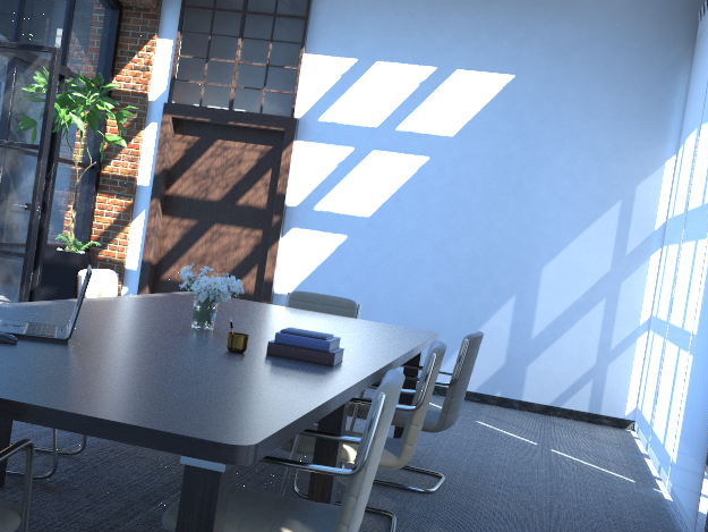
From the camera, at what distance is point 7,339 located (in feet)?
11.4

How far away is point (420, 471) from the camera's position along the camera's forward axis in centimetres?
615

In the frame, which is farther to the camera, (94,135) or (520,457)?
(94,135)

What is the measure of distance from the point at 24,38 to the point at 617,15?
209 inches

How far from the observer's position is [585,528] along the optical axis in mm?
5458

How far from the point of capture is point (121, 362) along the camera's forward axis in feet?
11.3

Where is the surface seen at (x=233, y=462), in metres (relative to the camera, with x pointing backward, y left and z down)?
(-2.45, 0.30, 0.48)

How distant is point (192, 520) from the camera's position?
2548mm

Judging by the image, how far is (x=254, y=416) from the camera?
2843 millimetres

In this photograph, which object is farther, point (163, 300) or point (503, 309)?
point (503, 309)

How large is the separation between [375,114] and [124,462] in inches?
208

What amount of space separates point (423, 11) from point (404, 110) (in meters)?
0.95

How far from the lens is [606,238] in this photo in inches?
367

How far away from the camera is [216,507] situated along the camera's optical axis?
254cm

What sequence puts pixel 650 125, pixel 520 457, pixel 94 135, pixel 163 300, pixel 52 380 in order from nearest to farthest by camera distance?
pixel 52 380, pixel 163 300, pixel 520 457, pixel 650 125, pixel 94 135

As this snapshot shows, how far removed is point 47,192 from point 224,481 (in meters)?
7.22

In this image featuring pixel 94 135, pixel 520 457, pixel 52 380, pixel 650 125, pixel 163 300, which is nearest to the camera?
pixel 52 380

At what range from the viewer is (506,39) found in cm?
948

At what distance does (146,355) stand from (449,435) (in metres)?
4.27

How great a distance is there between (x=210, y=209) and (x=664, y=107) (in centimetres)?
442

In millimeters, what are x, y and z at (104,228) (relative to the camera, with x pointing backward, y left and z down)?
(-10177, 2557, -383)

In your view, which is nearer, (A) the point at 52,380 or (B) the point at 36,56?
(A) the point at 52,380

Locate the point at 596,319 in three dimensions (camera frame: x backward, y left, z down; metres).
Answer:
(-9.33, -2.21, 0.49)
